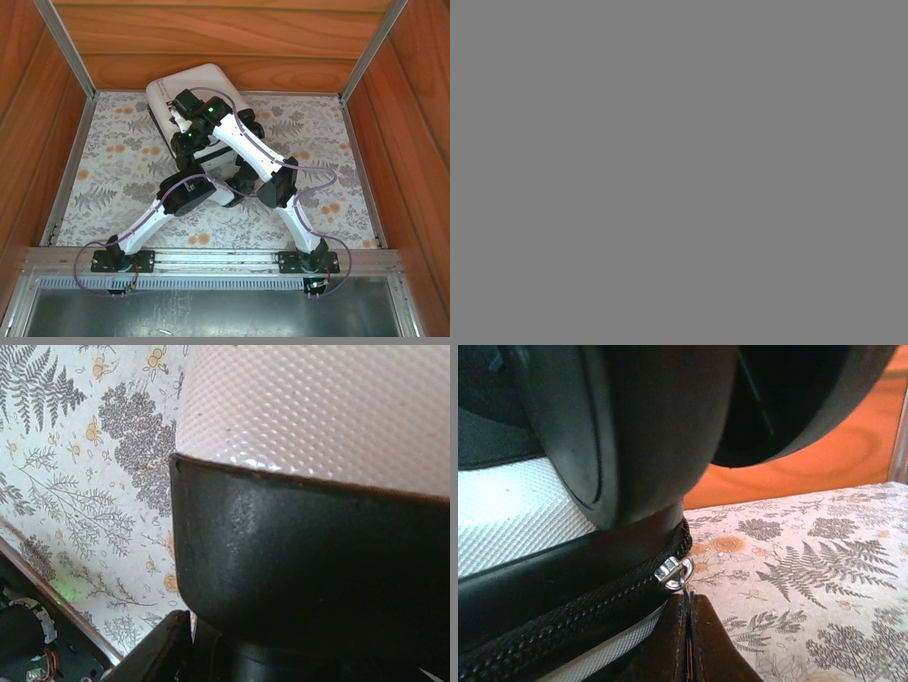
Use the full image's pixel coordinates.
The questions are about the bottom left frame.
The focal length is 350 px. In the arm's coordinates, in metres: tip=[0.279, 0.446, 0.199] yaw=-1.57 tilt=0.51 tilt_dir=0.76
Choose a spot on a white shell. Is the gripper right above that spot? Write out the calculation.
White shell: at (369, 379)
Where the gripper would land: (345, 525)
Offset right in the picture: about 0.030 m
Offset up in the picture: about 0.054 m
Picture right, in the arm's axes = (cos(yaw), sin(yaw)) = (cos(-1.57), sin(-1.57)) = (0.001, -1.000)
Picture up, in the arm's axes = (-sin(yaw), cos(yaw)) = (1.000, 0.001)
Move = offset right * picture right + offset up * picture up = 0.030 * (0.001, -1.000) + 0.054 * (1.000, 0.001) = (0.054, -0.030) m
Goal = tip + move = (0.279, 0.446) + (0.054, -0.030) = (0.333, 0.416) m
Distance to move = sqrt(0.054^2 + (-0.030)^2) = 0.062 m
Lined up (within 0.02 m)? 0.062 >= 0.02, so no
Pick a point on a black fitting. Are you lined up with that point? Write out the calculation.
Black fitting: at (342, 560)
Where the gripper would land: (345, 525)
Offset right in the picture: about 0.027 m
Offset up in the picture: about 0.030 m (as if seen from straight overhead; perspective puts the point's pixel below the landing spot)
Picture right, in the arm's axes = (cos(yaw), sin(yaw)) = (cos(-1.57), sin(-1.57)) = (0.001, -1.000)
Picture up, in the arm's axes = (-sin(yaw), cos(yaw)) = (1.000, 0.001)
Move = offset right * picture right + offset up * picture up = 0.027 * (0.001, -1.000) + 0.030 * (1.000, 0.001) = (0.030, -0.027) m
Goal = tip + move = (0.279, 0.446) + (0.030, -0.027) = (0.309, 0.419) m
Distance to move = sqrt(0.030^2 + (-0.027)^2) = 0.040 m
Lined up (within 0.02 m)? 0.040 >= 0.02, so no
